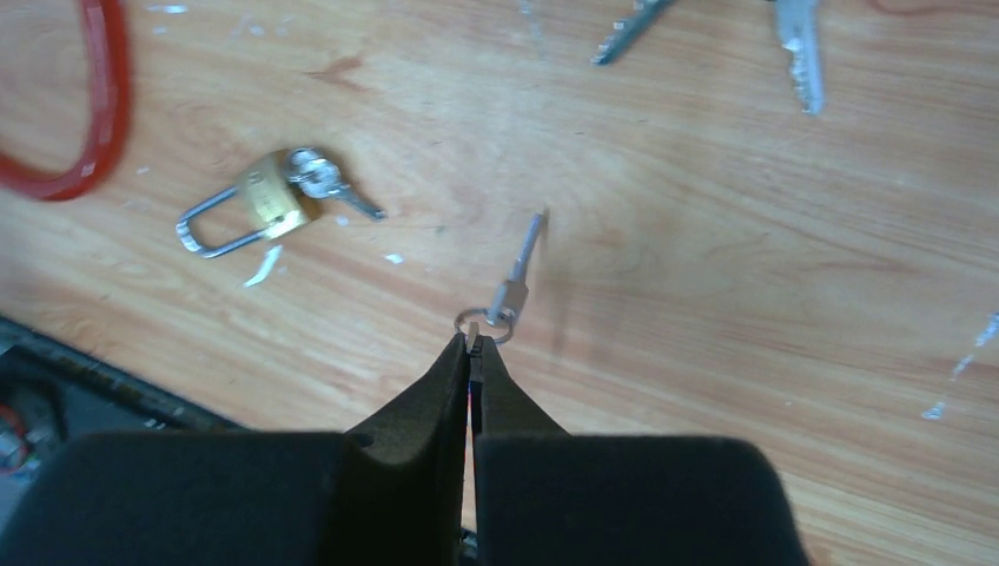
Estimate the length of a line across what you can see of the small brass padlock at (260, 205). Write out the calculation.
True size ~ 2.8 cm
Endpoints: (242, 173), (278, 237)
Apparent size = sqrt((278 - 242)**2 + (237 - 173)**2) = 73 px
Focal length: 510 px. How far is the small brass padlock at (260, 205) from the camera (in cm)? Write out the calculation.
Depth = focal length * true size / apparent size = 510 * 2.8 / 73 = 19.6 cm
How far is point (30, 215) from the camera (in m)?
0.280
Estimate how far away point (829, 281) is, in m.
0.150
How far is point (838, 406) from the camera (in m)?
0.165
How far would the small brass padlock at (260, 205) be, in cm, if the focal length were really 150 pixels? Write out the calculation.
Depth = focal length * true size / apparent size = 150 * 2.8 / 73 = 5.8 cm
